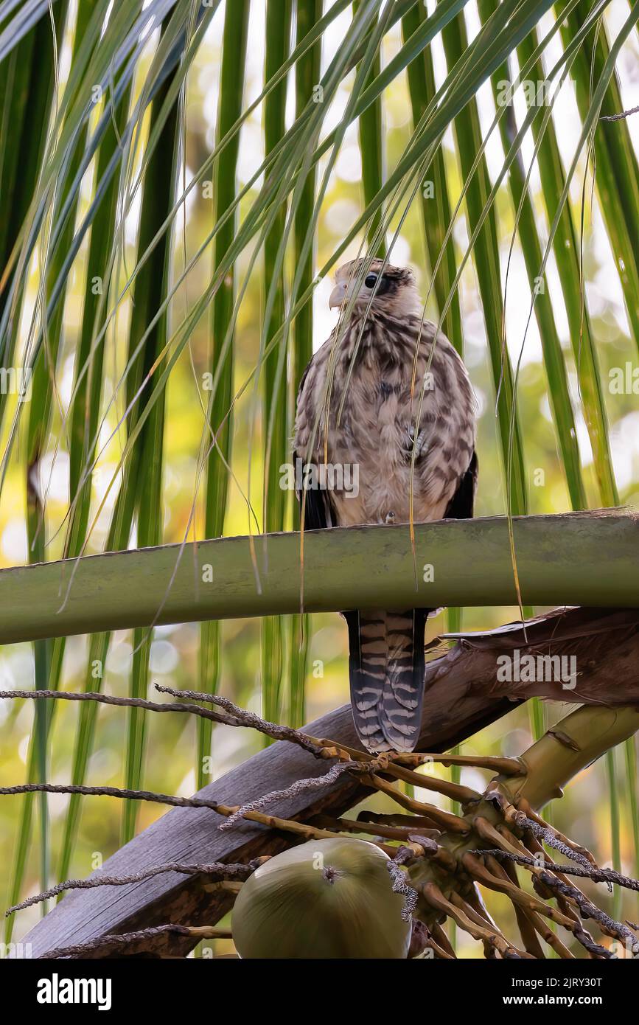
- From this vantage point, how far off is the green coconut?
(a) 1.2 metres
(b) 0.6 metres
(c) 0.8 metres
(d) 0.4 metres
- a
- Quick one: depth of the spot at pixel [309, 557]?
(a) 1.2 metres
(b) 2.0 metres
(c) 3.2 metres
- a
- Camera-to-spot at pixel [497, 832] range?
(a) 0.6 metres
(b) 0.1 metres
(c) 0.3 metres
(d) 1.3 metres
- d
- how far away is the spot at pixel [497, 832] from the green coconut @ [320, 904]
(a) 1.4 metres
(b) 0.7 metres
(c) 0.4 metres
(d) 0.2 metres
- d
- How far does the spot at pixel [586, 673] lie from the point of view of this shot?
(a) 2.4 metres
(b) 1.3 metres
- b
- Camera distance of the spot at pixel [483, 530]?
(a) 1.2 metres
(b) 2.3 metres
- a
